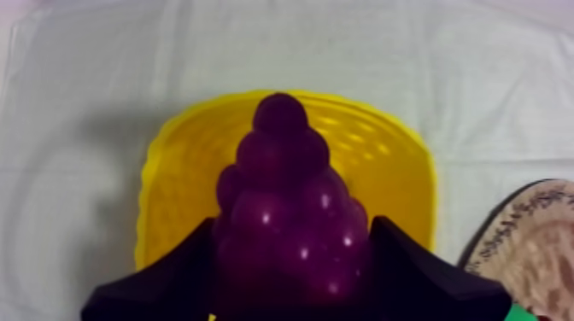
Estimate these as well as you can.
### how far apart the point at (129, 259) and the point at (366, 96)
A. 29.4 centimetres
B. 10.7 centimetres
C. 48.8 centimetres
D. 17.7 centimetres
A

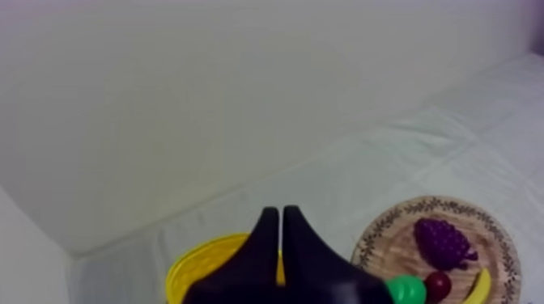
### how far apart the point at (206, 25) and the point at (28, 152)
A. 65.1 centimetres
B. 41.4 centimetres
B

